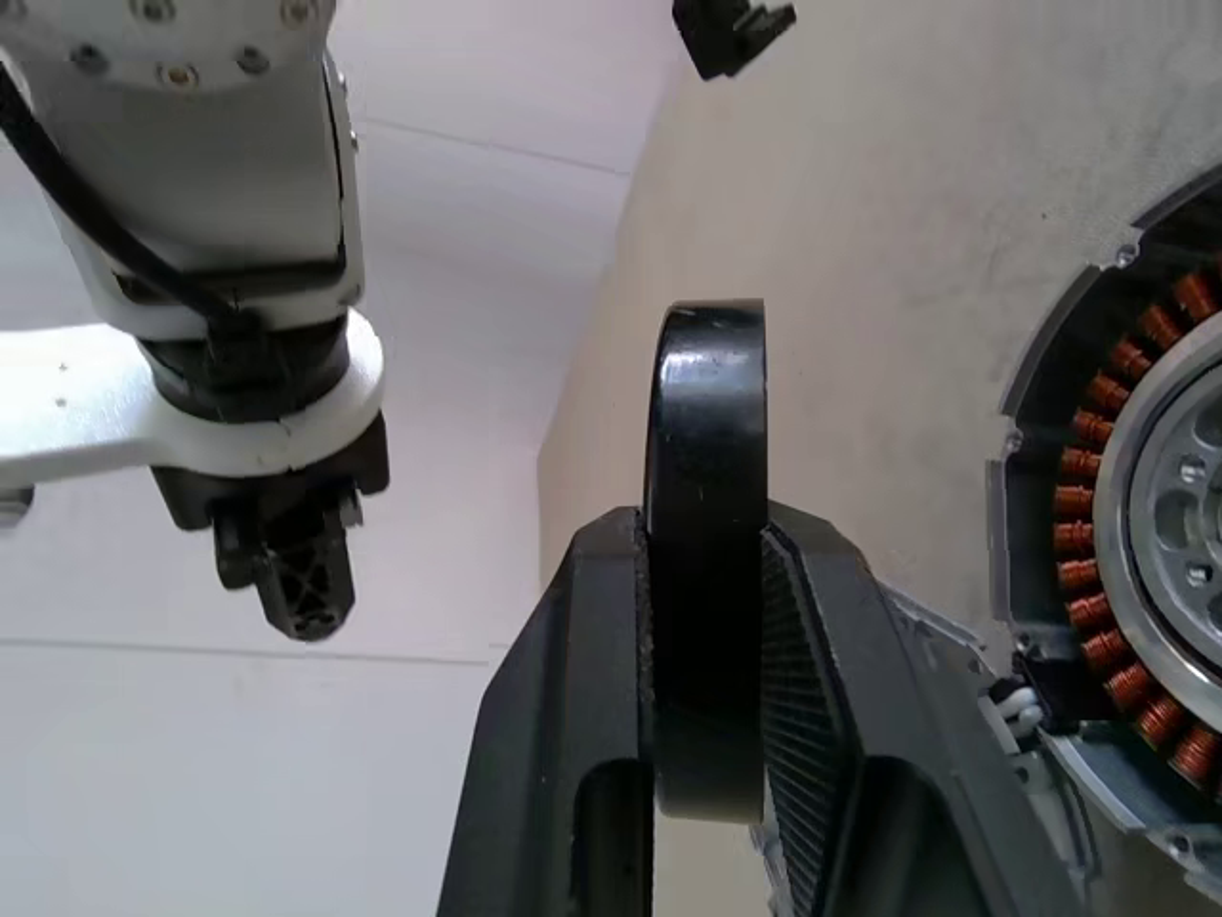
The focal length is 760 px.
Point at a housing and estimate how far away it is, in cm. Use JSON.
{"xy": [1129, 575], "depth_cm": 13.2}
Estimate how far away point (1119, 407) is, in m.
0.140
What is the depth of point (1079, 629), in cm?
14.4
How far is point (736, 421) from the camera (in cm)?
9.2
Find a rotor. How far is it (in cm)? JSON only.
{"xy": [705, 575], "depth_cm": 8.6}
